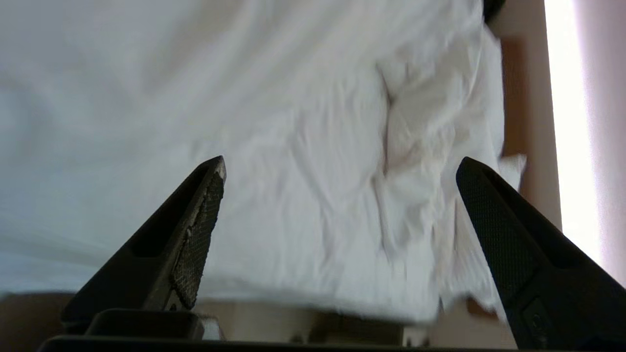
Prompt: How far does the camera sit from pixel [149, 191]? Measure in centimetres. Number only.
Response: 29.6

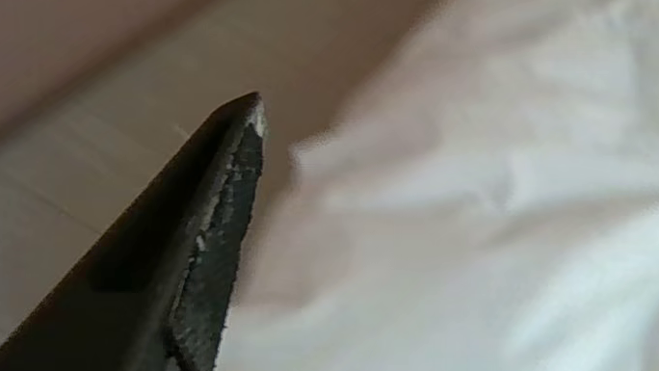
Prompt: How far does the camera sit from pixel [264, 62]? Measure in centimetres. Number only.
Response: 142.3

